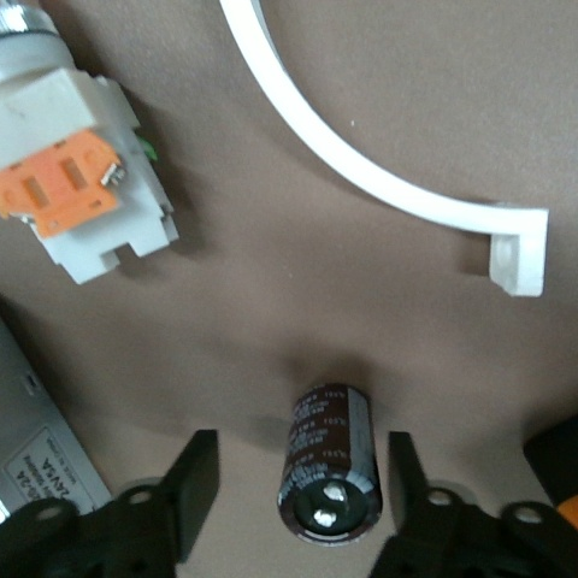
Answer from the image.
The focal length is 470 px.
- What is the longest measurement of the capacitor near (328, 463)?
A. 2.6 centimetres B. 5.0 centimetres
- B.
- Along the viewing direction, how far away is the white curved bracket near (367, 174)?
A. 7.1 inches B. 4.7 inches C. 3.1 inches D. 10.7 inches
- B.
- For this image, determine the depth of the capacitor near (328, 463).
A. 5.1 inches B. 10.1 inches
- A.
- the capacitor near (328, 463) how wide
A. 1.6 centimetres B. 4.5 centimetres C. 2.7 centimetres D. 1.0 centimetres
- C.
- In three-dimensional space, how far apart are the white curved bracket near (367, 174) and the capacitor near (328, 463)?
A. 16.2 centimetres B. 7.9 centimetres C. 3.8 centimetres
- B.
